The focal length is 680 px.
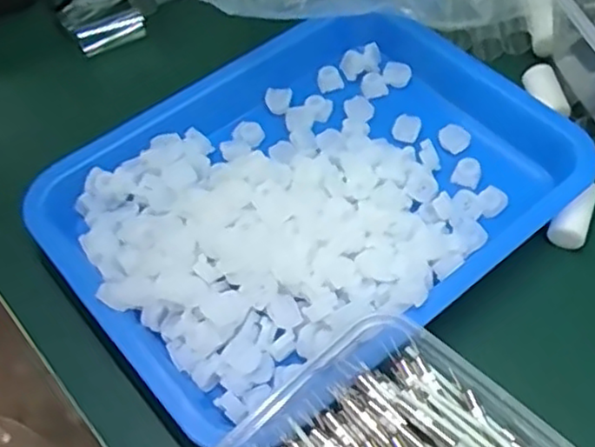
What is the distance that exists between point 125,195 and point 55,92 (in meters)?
0.181

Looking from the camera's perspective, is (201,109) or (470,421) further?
(201,109)

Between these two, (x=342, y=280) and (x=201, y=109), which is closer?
(x=342, y=280)

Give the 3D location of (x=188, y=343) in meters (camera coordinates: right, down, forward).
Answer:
(-0.055, 0.062, 0.354)

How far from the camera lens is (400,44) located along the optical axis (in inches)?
18.82

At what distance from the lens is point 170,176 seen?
0.426m

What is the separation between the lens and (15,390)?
3.552 ft

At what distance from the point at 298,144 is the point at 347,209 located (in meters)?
0.077

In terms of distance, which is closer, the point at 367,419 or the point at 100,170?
the point at 367,419

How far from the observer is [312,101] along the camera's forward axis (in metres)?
0.460

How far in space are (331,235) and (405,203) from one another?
0.054 meters

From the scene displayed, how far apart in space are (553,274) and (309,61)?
221 millimetres

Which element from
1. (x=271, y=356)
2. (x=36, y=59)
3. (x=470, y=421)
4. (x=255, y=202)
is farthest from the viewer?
(x=36, y=59)

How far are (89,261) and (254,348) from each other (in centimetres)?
10.8

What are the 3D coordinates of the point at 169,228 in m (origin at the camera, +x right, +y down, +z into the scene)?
(-0.070, 0.003, 0.388)

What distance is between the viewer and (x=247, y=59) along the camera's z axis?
46.8 centimetres

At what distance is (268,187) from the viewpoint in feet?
1.288

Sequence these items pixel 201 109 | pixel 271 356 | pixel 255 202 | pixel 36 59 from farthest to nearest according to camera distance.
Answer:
pixel 36 59 → pixel 201 109 → pixel 255 202 → pixel 271 356

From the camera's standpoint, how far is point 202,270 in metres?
0.367

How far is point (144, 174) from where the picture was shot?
1.397 feet

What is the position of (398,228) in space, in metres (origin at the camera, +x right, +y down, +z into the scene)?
(0.057, 0.003, 0.378)

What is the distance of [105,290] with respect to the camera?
36.0cm

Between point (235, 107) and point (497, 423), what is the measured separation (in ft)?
0.908
